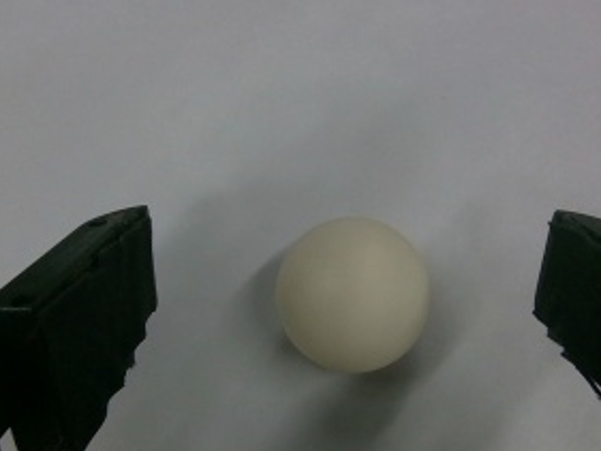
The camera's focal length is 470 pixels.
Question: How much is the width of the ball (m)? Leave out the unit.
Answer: 0.038

